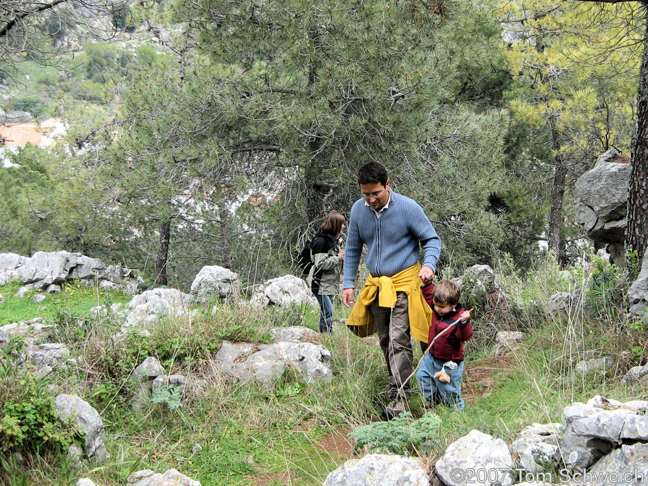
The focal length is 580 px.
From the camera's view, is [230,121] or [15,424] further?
[230,121]

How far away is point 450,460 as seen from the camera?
2646 mm

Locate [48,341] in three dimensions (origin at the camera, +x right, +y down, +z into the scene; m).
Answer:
(-2.29, 0.82, 4.81)

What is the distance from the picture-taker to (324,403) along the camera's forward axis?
169 inches

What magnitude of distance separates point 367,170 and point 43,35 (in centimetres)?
488

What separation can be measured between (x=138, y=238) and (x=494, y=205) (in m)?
10.5

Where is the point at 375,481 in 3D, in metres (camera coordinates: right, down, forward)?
(0.24, 1.09, 2.65)

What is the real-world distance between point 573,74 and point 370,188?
38.1 feet

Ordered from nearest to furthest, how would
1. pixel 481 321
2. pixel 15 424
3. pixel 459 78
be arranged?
pixel 15 424 → pixel 481 321 → pixel 459 78

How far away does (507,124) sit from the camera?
12.6 m

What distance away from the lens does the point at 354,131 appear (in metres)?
9.03

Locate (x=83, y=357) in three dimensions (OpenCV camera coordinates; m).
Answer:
(-1.77, 0.84, 4.27)

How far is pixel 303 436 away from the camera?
157 inches

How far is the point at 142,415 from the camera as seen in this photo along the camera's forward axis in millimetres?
4055

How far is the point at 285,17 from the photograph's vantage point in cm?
866

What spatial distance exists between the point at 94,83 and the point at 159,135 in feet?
69.1

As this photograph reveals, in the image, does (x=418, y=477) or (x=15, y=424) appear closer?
(x=418, y=477)

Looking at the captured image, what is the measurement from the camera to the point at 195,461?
3.69 metres

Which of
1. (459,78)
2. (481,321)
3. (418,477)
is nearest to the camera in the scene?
(418,477)

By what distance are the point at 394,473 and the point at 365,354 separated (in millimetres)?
2259

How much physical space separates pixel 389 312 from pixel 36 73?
200 ft

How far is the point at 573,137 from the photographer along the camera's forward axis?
1356cm

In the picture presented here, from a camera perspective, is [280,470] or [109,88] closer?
[280,470]
